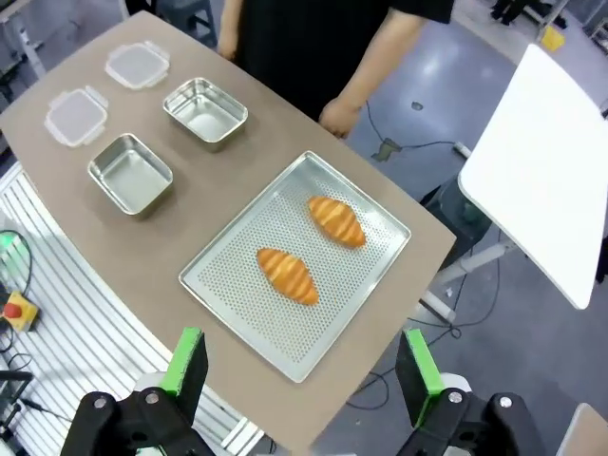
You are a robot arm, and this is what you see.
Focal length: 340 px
The actual length of the croissant-like bread seen at 286,271 is close to 12.4 cm.
